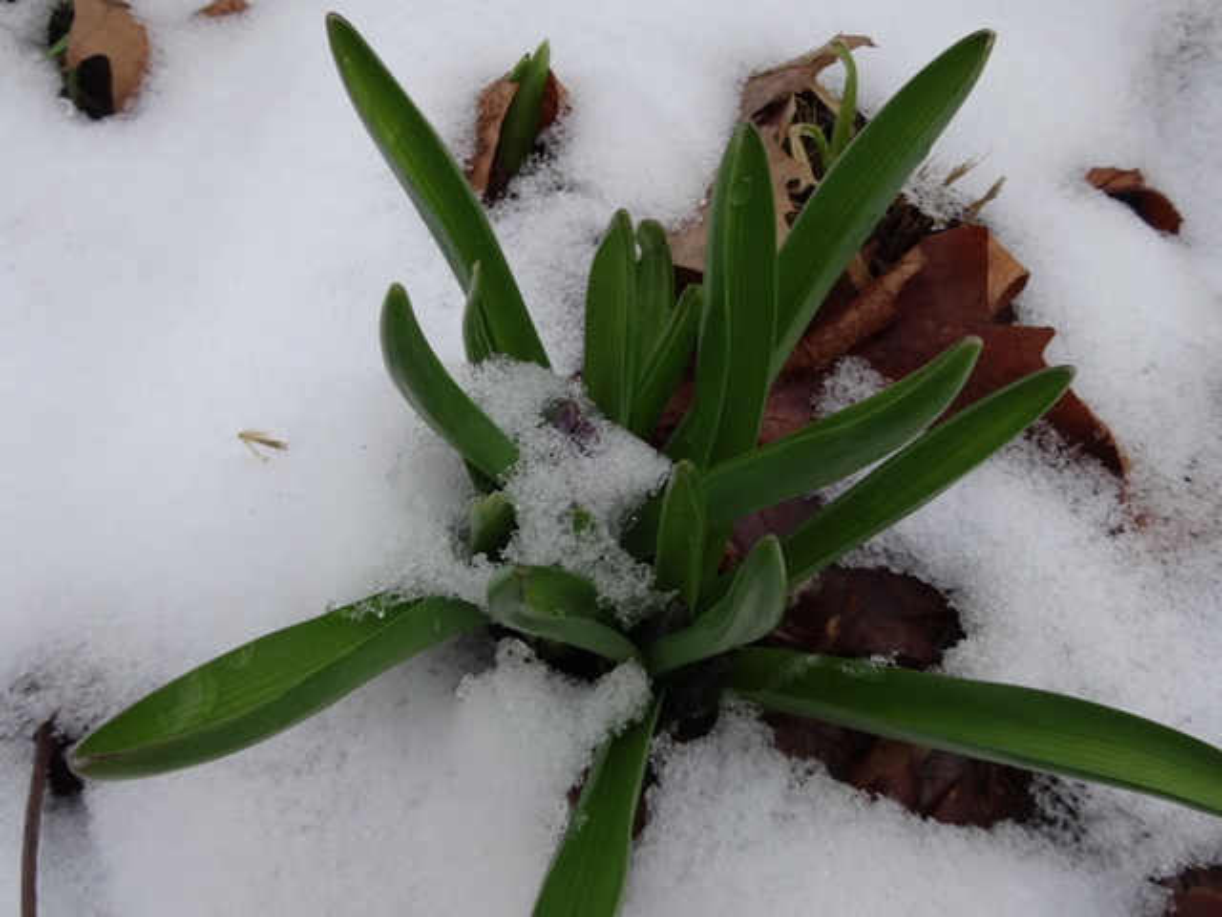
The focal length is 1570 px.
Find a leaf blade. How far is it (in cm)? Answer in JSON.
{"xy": [823, 446], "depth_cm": 35.9}
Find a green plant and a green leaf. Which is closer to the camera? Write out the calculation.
Green plant: at (524, 109), depth ≈ 49.3 cm
Green leaf: at (270, 686), depth ≈ 35.4 cm
Depths: 35.4 < 49.3
Closer: green leaf
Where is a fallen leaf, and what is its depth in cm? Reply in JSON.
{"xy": [980, 310], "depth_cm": 47.6}
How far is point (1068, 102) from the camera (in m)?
0.543
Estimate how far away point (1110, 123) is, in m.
0.543
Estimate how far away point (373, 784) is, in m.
0.416
